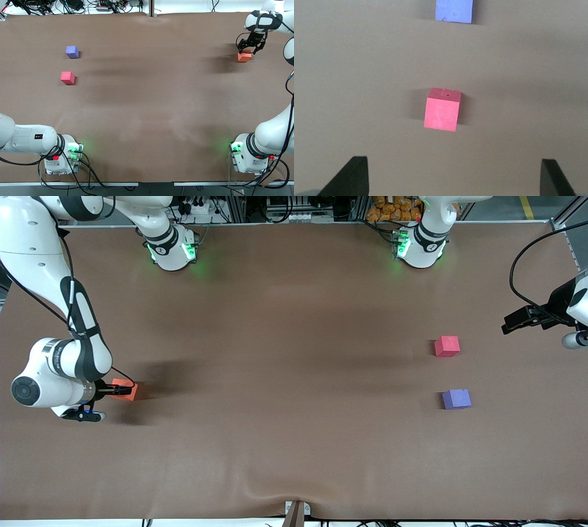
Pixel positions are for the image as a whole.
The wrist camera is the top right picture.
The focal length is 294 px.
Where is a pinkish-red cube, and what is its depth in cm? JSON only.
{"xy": [442, 110], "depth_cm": 54.0}
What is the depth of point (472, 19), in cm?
56.0
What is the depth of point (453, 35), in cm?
56.7
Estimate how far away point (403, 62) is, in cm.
58.0
